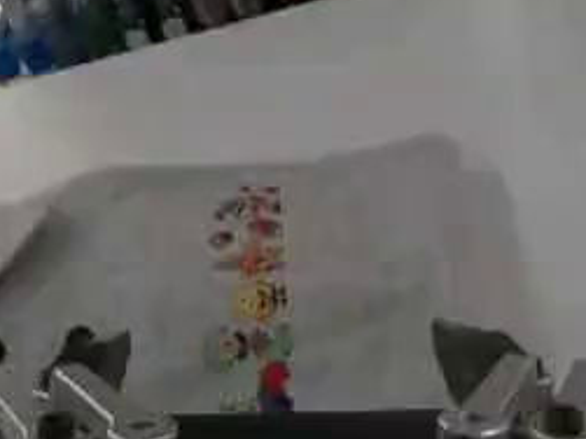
Prompt: Which is farther away in this picture, pixel (22, 211) or pixel (192, 351)?
Response: pixel (22, 211)

Prompt: Which object lies further away from the lens, pixel (454, 201) or pixel (243, 183)?
Response: pixel (243, 183)

Prompt: Length of the straight line joining pixel (192, 351) and pixel (482, 106)?
Response: 19.8cm

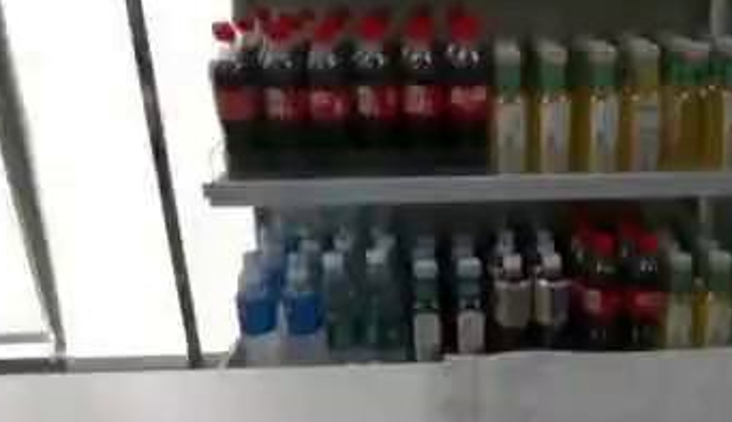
Prompt: Which is farther away in this picture, pixel (180, 106) or pixel (292, 221)?
Response: pixel (180, 106)

Prompt: Which object lies further away from the lens, pixel (418, 373) or pixel (163, 320)?
Response: pixel (163, 320)

Prompt: Length of the straight line joining pixel (292, 221) and pixel (163, 320)?
Response: 74.1cm

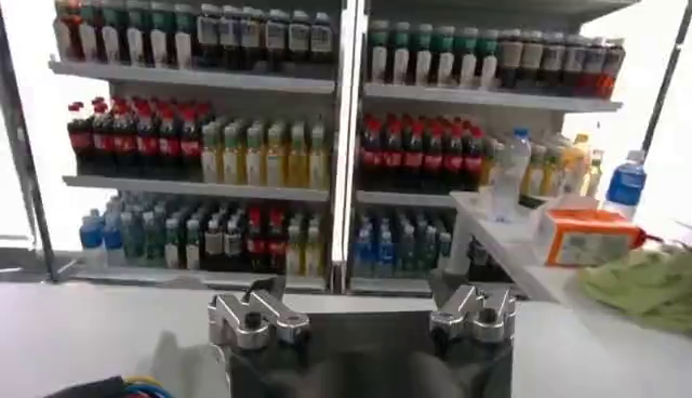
Prompt: Which is farther away in this picture, pixel (532, 283) or pixel (383, 196)?
Response: pixel (383, 196)

Prompt: Which object lies further away from the lens, pixel (431, 163) or pixel (490, 125)?
Response: pixel (490, 125)

Prompt: Length of the straight line joining pixel (406, 194) and pixel (532, 283)?
Response: 63.8cm

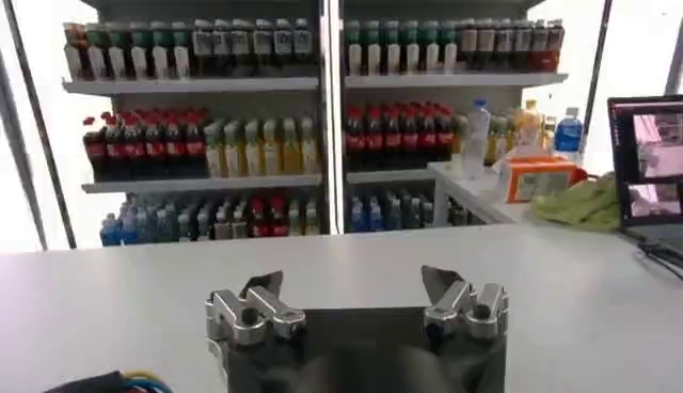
Prompt: Which is farther away in this picture, pixel (62, 103) or pixel (458, 160)?
Response: pixel (62, 103)

Prompt: Which object lies further away from the lens, pixel (656, 140) or pixel (229, 52)?
Response: pixel (229, 52)

Prompt: Length of the straight line joining pixel (600, 321) and pixel (229, 52)?
Response: 130.7cm

